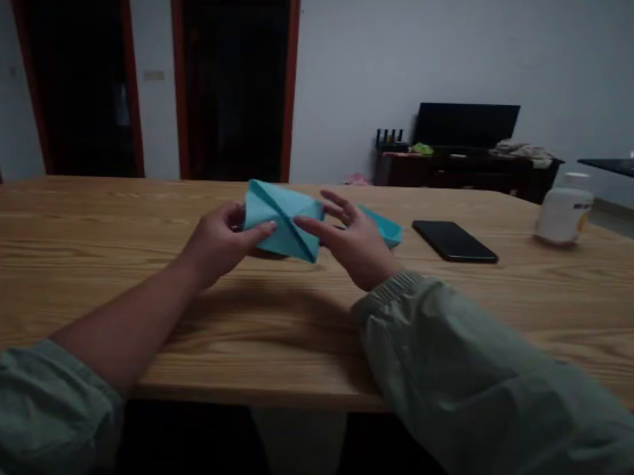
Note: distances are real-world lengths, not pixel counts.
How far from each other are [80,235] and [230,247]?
36.1cm

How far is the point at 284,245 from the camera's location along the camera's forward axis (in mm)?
413

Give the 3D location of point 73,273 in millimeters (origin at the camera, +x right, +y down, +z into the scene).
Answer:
(-308, 61, 433)

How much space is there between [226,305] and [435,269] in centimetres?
29.3

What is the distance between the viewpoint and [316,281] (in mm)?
464

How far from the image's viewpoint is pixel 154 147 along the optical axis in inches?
98.07

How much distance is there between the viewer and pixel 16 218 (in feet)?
1.978

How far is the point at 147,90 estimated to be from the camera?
2.214 meters

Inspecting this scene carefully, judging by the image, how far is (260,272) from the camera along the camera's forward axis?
473mm

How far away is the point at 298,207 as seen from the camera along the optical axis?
416 millimetres

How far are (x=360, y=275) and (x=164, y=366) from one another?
209mm

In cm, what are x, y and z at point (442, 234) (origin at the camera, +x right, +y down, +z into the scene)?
(20.9, -1.1, 65.0)

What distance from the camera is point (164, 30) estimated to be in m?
1.995

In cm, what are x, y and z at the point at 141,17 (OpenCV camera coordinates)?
(-115.0, -191.7, 191.7)

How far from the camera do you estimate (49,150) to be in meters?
2.463
